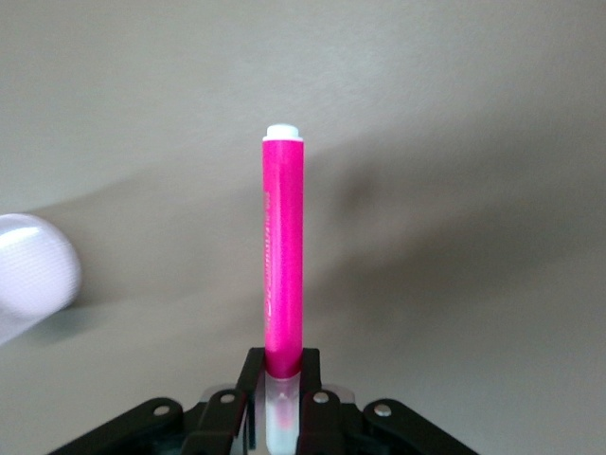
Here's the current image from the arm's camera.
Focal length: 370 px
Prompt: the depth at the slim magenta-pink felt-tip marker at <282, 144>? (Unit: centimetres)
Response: It's roughly 12.4 cm from the lens.

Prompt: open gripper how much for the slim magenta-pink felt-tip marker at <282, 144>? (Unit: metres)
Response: Best guess: 0.014 m.

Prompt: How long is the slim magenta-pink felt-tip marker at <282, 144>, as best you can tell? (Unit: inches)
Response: It's about 3.8 in long.

